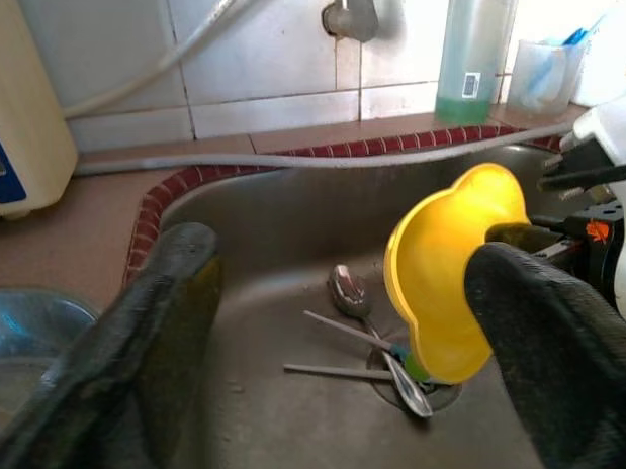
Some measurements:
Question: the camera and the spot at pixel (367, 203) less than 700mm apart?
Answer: yep

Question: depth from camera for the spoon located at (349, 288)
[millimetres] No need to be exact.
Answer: 444mm

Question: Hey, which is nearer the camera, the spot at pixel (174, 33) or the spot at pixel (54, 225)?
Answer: the spot at pixel (54, 225)

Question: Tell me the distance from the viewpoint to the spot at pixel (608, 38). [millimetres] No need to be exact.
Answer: 454mm

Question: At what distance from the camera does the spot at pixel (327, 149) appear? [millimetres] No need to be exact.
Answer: 415mm

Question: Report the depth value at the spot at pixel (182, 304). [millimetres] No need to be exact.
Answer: 72mm

